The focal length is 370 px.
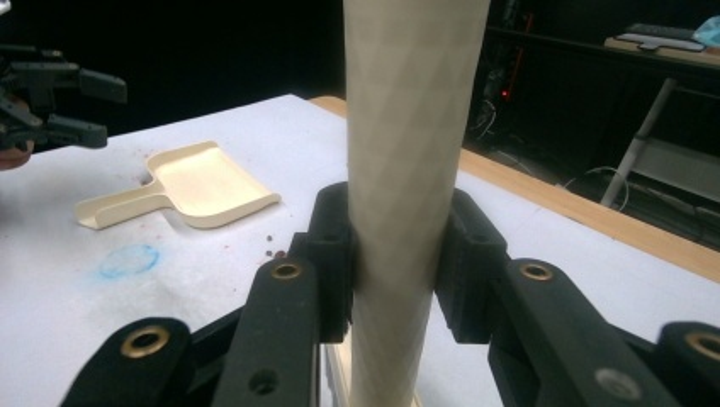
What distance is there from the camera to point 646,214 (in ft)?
5.337

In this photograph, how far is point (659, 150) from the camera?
4.472ft

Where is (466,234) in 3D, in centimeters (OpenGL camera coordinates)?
(2.2, -0.7, -7.7)

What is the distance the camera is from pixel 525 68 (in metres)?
1.840

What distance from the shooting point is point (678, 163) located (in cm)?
134.2

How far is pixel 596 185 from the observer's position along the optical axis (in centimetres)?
160.3

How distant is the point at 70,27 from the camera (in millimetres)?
952

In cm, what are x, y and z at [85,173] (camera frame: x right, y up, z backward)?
(-34.2, 3.7, -45.8)

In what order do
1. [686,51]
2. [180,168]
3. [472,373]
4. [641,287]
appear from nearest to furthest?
1. [472,373]
2. [641,287]
3. [180,168]
4. [686,51]

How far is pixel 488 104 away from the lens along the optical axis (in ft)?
6.262

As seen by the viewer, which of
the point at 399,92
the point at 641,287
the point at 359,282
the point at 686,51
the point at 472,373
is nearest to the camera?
the point at 399,92

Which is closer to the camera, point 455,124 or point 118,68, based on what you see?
point 455,124

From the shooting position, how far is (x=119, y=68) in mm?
1066

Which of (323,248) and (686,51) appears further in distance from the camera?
(686,51)

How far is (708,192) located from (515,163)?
2.575 ft

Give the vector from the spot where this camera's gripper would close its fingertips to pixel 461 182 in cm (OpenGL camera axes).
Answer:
(12.3, 3.4, -36.8)

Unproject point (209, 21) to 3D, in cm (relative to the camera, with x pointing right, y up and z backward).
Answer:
(-48.3, 58.8, -118.4)

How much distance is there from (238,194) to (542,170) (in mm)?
1752

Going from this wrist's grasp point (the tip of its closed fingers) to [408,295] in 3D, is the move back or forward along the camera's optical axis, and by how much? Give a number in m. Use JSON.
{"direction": "back", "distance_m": 0.022}

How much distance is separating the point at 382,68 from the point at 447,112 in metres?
0.014

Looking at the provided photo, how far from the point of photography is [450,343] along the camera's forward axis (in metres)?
0.280

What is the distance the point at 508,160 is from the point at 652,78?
74.4 centimetres

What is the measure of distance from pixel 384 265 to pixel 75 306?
322 mm

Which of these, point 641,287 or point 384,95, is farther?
point 641,287

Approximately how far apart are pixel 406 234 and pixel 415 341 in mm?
38

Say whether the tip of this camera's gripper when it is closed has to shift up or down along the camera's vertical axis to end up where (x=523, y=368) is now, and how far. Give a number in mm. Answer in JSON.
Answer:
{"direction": "down", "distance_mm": 24}

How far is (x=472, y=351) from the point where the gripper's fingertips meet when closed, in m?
0.208
